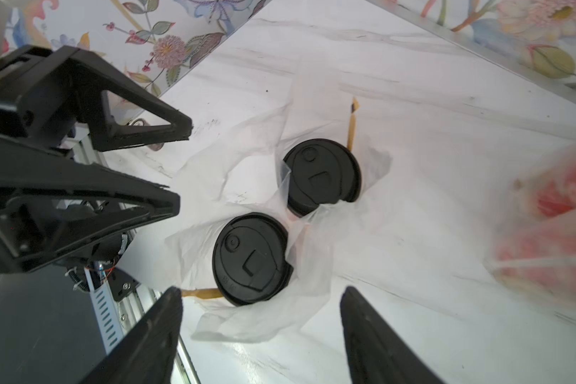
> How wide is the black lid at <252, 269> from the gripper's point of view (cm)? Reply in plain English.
The black lid at <252, 269> is roughly 7.4 centimeters across.
